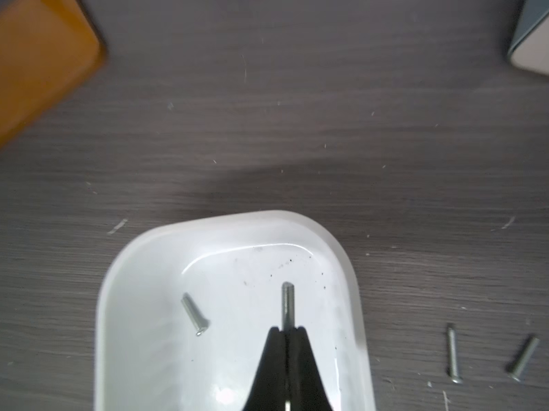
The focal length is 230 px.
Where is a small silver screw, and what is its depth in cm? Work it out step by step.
Position in the image: (522, 361)
Endpoints: (513, 379), (534, 336)
Apparent span = √((534 − 513)² + (379 − 336)²) = 48 px
True span ≈ 3.3 cm
Distance from the camera = focal length × true span ÷ apparent span = 230 × 3.3 ÷ 48 = 15.8 cm
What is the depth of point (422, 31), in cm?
21.7
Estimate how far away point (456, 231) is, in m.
0.19
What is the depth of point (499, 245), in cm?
18.2
